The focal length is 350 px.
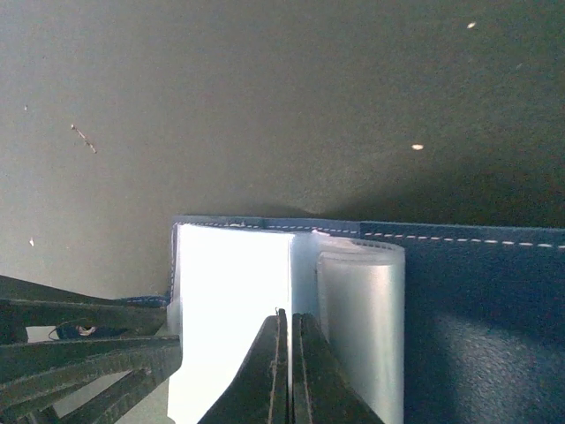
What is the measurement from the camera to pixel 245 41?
13.5 centimetres

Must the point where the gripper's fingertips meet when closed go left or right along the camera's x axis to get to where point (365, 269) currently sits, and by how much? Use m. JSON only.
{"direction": "right", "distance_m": 0.021}

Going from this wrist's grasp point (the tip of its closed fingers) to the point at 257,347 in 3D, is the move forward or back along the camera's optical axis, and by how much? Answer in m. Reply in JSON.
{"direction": "back", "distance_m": 0.025}

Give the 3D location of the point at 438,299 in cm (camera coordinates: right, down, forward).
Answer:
(4.2, 2.3, 9.0)

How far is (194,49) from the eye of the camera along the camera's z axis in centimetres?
15.4

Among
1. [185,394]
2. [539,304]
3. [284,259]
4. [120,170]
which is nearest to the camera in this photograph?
[539,304]

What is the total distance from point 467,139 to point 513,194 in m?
0.02

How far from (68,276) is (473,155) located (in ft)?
0.88

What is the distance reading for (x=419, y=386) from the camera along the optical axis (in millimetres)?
94

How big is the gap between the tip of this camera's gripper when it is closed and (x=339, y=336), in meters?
0.01

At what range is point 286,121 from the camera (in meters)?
0.12

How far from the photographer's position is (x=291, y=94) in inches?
4.79

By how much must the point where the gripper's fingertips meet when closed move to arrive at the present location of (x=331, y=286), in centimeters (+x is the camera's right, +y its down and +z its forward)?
(1.3, -1.2, 0.6)

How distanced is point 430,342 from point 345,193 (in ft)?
0.16

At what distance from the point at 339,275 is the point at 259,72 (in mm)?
81

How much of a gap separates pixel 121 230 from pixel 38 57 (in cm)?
18.2

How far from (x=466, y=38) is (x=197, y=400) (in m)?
0.16

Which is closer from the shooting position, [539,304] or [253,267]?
[539,304]

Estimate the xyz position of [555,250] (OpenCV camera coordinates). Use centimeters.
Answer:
(6.1, 0.8, 7.5)

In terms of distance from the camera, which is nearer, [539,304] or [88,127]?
[539,304]

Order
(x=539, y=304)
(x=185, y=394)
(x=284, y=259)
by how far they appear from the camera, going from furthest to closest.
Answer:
(x=185, y=394)
(x=284, y=259)
(x=539, y=304)

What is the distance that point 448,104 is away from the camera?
0.297ft

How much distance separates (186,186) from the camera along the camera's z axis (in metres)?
0.16

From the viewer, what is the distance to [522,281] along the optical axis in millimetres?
79

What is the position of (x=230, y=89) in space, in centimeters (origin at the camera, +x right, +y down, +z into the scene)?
(-2.0, -5.0, 14.0)

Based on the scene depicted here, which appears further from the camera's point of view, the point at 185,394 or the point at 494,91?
the point at 185,394

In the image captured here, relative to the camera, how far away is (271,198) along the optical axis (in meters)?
0.13
